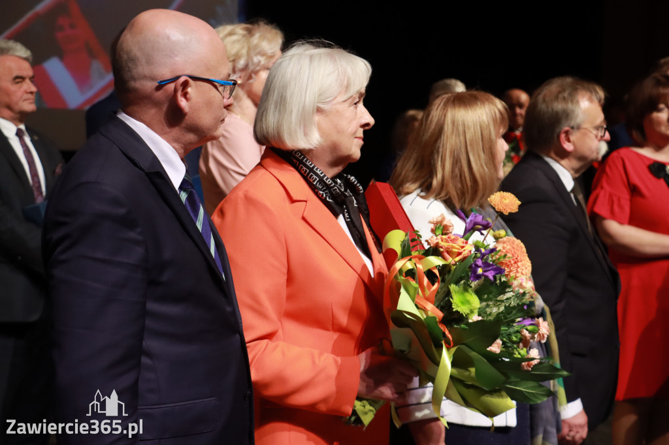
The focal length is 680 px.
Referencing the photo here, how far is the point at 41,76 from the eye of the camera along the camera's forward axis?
3.71 meters

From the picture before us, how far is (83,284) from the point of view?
1.08 m

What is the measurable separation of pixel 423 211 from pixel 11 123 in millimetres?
2069

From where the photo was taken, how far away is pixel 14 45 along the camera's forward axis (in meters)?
3.16

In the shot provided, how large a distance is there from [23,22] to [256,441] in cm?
297

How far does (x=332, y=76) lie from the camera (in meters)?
1.70

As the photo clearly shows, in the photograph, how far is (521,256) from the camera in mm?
1621

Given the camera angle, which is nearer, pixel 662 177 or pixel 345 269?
pixel 345 269

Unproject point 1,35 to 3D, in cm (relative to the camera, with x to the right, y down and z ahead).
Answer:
(-177, -100, 360)

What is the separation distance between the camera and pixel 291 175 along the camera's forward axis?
1.70 meters

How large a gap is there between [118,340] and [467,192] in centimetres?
133

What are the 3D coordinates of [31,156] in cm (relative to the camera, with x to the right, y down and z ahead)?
(-138, -30, 308)

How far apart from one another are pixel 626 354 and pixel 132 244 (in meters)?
2.70

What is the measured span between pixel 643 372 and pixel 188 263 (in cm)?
262

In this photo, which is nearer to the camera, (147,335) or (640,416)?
(147,335)

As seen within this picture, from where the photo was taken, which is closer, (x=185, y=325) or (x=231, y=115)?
(x=185, y=325)

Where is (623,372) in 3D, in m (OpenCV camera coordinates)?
(1.35, 0.70, 3.15)

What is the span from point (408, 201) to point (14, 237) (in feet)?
5.53

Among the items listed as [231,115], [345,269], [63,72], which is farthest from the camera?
[63,72]

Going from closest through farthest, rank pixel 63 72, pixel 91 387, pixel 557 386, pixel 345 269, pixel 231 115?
pixel 91 387 → pixel 345 269 → pixel 557 386 → pixel 231 115 → pixel 63 72

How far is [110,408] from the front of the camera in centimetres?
108

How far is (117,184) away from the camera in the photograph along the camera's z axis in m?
1.15

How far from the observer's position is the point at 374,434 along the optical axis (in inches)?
68.7
